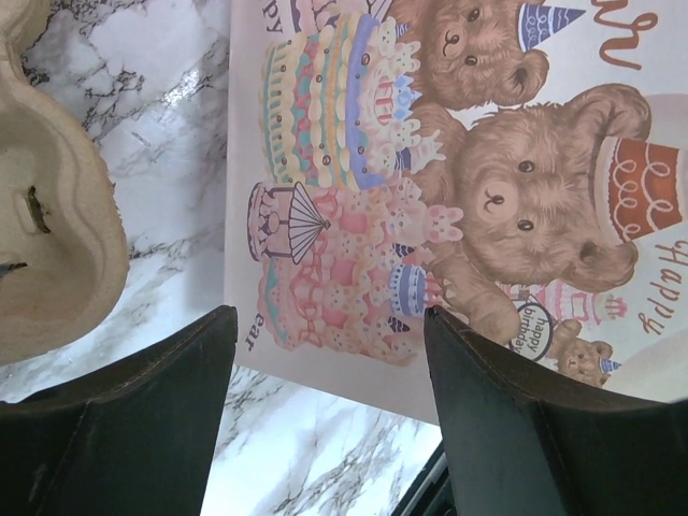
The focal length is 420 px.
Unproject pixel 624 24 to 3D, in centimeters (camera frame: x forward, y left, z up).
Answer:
(11.9, -7.9, 6.8)

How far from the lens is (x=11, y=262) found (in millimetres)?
187

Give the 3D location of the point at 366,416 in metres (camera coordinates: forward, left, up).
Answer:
(0.327, -0.015, -0.119)

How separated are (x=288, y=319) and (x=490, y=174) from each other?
10.9 cm

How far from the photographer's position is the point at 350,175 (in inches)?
6.89

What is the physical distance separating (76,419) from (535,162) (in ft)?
0.454

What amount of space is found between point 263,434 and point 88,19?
0.260 metres

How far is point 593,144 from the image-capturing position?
0.128 metres

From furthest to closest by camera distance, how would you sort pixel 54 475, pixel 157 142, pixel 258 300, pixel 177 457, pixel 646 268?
pixel 157 142
pixel 258 300
pixel 646 268
pixel 177 457
pixel 54 475

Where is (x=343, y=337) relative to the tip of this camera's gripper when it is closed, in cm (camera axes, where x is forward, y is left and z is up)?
(3.2, -0.5, -1.3)

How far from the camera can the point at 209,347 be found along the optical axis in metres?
0.120

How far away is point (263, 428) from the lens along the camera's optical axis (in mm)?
285

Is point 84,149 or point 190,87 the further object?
point 190,87

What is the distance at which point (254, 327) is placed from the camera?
209 mm

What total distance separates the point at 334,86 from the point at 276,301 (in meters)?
0.099

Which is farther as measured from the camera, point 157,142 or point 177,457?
point 157,142

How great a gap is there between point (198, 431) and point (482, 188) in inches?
4.61

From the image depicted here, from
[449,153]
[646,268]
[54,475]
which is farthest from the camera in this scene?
[449,153]

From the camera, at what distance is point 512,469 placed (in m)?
0.073

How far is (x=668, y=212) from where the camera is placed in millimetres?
119

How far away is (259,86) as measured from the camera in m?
0.200

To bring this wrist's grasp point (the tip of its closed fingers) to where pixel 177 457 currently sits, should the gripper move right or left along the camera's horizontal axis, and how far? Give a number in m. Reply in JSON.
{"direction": "left", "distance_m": 0.033}

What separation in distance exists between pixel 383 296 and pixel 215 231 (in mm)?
127

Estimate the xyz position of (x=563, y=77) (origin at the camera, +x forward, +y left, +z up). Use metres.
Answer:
(0.131, -0.068, 0.058)

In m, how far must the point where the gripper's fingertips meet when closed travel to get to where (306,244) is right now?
0.049

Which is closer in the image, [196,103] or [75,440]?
[75,440]

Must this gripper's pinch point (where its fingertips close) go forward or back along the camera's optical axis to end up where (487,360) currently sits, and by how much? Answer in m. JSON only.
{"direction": "back", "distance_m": 0.056}
